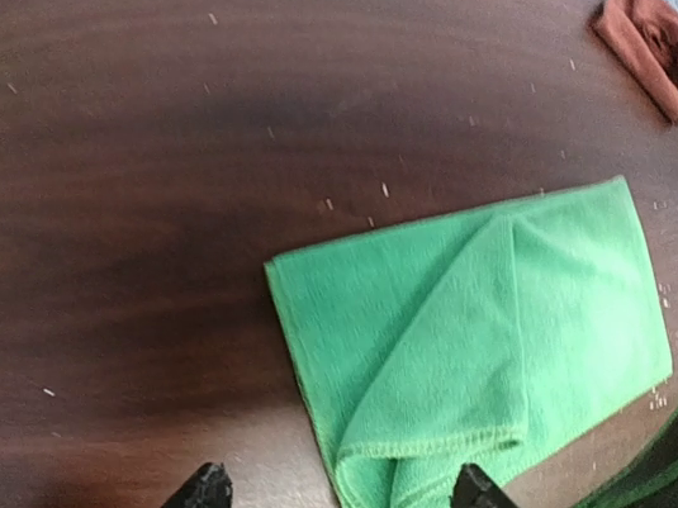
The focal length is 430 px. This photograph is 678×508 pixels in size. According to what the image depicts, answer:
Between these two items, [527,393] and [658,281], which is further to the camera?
[658,281]

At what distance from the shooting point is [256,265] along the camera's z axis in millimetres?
207

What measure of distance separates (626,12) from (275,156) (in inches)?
18.51

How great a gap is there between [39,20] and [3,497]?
27.7 cm

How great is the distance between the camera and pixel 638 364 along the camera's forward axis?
24.9 centimetres

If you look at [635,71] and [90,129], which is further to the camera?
[635,71]

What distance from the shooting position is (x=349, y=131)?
23.9 centimetres

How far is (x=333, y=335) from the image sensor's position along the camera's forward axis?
0.665ft

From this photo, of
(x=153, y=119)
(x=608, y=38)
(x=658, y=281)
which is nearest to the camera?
(x=153, y=119)

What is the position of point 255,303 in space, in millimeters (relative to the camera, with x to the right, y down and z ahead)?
(-40, 24, 203)

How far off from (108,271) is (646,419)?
0.391 m

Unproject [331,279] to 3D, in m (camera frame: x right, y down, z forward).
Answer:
(-0.004, 0.012, 0.209)

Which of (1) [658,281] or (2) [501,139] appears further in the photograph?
(1) [658,281]

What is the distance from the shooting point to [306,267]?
0.207 metres

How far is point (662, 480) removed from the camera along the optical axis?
0.256 ft

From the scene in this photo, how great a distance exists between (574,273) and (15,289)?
12.64 inches

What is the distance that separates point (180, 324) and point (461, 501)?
0.494 ft

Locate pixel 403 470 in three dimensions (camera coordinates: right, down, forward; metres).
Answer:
(0.030, 0.099, 0.177)

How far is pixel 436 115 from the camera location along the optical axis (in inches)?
10.26

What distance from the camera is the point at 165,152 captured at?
206mm

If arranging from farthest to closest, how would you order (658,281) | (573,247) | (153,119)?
(658,281), (573,247), (153,119)

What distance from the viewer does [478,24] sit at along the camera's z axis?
0.978ft

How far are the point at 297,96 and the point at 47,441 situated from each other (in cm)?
22.7
